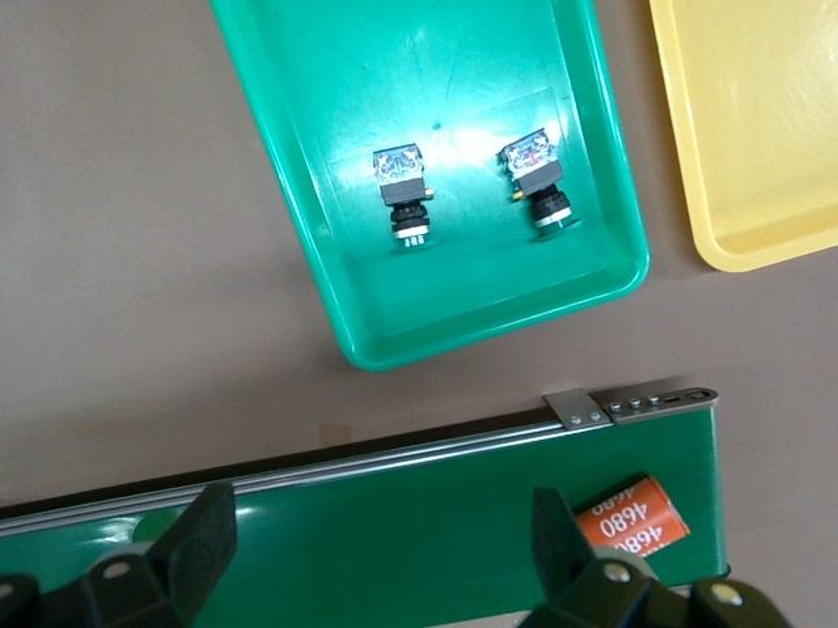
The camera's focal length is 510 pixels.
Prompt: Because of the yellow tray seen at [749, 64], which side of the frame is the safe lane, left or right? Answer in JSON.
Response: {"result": "left"}

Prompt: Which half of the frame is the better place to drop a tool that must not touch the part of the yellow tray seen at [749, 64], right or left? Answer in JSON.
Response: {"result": "left"}

